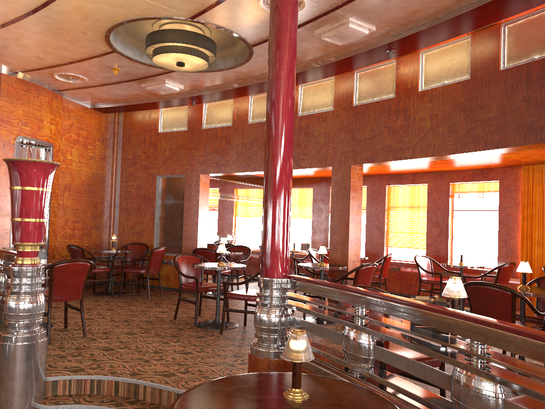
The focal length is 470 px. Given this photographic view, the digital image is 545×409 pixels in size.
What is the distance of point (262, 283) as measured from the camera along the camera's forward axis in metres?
3.27

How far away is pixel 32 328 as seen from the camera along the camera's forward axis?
343 cm

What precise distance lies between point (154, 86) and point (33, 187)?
12.5 ft

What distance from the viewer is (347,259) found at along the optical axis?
625cm

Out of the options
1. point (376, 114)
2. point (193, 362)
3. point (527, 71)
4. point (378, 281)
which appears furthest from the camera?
point (378, 281)

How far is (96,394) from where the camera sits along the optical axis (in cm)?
362

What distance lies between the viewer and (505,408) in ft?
5.84

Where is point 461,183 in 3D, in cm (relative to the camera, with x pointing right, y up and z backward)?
(321, 47, -802)

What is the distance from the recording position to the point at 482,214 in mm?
7773

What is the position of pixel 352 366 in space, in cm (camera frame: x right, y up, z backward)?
(44, -86, -263)

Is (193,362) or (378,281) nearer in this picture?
(193,362)

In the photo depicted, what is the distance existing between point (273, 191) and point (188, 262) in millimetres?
3114

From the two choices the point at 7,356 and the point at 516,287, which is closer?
the point at 7,356

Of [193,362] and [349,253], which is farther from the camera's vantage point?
[349,253]

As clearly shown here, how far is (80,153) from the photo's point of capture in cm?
806

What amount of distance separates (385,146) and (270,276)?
324 centimetres

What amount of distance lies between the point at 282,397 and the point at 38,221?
2.49 meters

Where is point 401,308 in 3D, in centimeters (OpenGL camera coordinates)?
(63, -48, -230)

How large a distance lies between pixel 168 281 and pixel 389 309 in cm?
654

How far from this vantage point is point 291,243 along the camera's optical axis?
10381 mm

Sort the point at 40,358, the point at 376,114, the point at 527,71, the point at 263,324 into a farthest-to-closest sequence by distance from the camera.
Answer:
the point at 376,114 > the point at 527,71 > the point at 40,358 > the point at 263,324

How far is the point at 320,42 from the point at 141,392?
152 inches

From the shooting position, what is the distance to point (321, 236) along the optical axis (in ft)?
32.4
